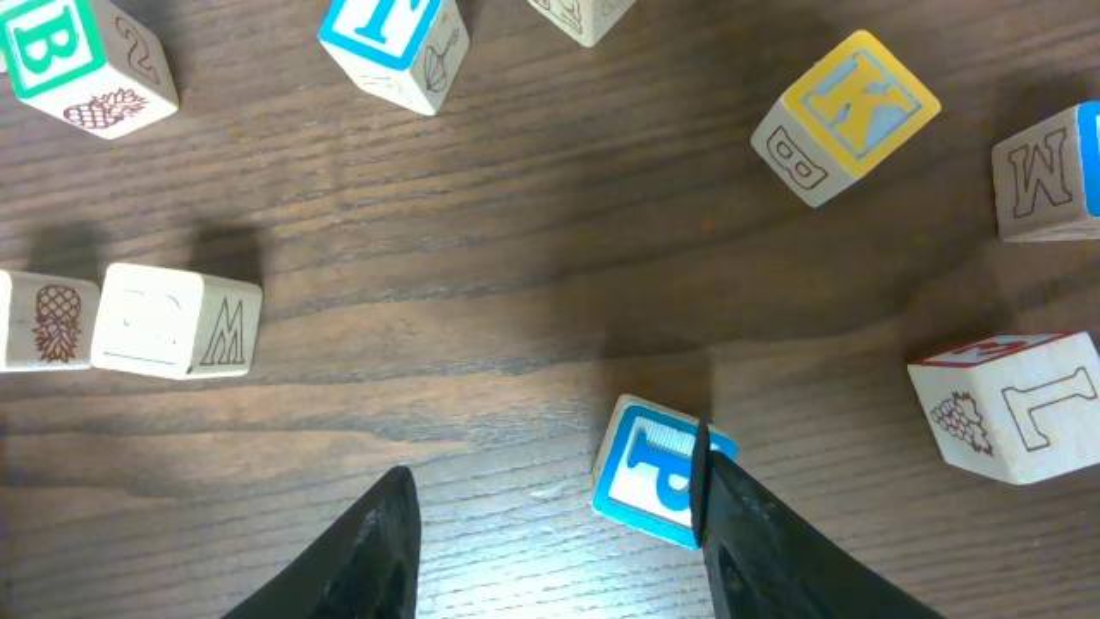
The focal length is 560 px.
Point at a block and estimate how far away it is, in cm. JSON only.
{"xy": [856, 105], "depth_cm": 14.3}
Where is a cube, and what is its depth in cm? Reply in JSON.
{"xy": [177, 324], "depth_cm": 15.5}
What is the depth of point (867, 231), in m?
0.170
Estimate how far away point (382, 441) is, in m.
0.177
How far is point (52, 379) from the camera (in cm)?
18.8
